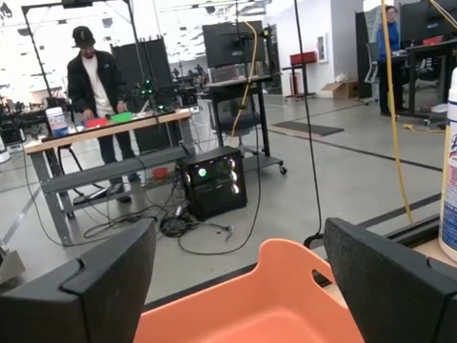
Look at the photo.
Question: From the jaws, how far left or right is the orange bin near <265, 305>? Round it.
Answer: right by 2 inches

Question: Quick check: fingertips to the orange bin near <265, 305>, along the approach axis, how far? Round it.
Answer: 6 inches

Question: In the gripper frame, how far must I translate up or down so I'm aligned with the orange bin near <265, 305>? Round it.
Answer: down by 7 inches

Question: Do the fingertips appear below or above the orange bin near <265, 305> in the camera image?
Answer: above

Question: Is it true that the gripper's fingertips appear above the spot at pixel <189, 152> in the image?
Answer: no

